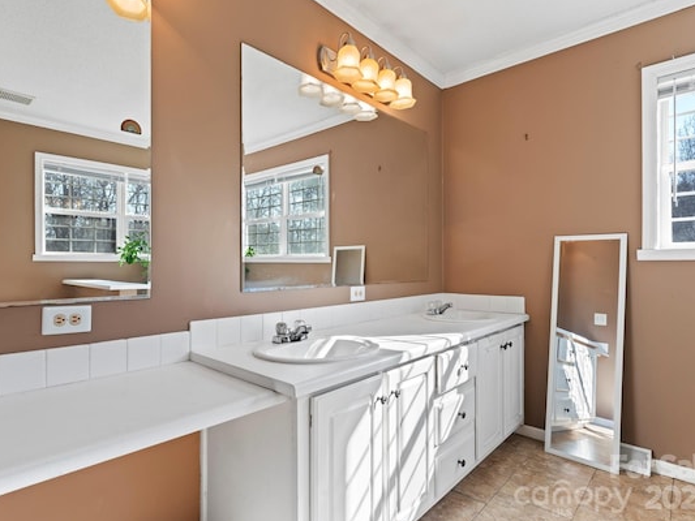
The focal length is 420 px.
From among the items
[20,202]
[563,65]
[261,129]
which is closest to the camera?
[20,202]

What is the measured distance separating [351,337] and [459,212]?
1.69m

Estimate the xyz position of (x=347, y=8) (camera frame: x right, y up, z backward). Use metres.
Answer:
(0.00, 1.42, -2.32)

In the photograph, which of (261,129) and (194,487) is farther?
(261,129)

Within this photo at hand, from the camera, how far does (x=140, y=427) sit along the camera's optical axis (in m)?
0.96

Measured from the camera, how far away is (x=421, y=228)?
9.90 ft

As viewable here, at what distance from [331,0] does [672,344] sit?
2.64 metres

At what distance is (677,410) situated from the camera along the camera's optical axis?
7.80ft

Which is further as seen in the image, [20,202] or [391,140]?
[391,140]

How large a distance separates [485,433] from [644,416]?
949 millimetres

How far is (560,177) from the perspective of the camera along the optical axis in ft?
9.01

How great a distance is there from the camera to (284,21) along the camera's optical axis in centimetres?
201

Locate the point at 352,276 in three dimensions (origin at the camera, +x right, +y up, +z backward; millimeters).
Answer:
(26, -92, -2405)

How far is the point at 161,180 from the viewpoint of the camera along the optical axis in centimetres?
152

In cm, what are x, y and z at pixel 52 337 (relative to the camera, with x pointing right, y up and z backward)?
(-91, -24, -125)

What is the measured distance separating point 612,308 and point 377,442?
5.89 feet

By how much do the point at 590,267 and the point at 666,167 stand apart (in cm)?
68

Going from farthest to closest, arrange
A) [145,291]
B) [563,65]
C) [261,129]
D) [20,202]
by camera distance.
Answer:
[563,65] > [261,129] > [145,291] > [20,202]

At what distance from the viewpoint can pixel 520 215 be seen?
2.91 metres

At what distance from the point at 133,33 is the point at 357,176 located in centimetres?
133

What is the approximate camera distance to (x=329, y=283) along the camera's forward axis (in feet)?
7.38

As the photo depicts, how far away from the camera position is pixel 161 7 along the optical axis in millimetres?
1510
